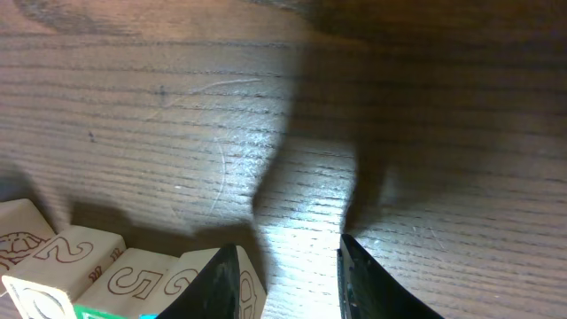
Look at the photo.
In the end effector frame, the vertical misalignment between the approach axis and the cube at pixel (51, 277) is 1.3 cm down.
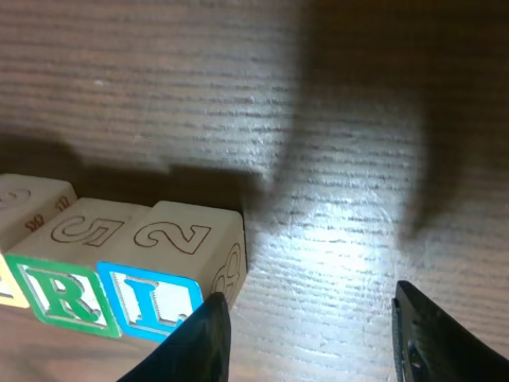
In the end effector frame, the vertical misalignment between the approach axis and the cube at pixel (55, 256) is 1.5 cm up.
